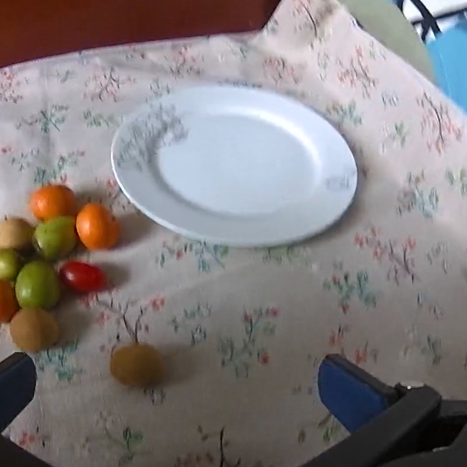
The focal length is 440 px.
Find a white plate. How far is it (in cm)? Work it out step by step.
Location: (239, 167)
Edges: (112, 145), (356, 186)
Apparent size = √((356 - 112)² + (186 - 145)²) = 247 px
True size ≈ 20.3 cm
Depth = focal length × true size / apparent size = 440 × 20.3 / 247 = 36.2 cm
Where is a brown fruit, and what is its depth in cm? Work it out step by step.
Location: (135, 364)
Edges: (109, 364), (162, 364)
Apparent size = 162 - 109 = 53 px
True size ≈ 2.9 cm
Depth = focal length × true size / apparent size = 440 × 2.9 / 53 = 24.1 cm
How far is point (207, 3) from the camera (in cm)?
44.3
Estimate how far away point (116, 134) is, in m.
0.36
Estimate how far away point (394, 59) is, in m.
0.33
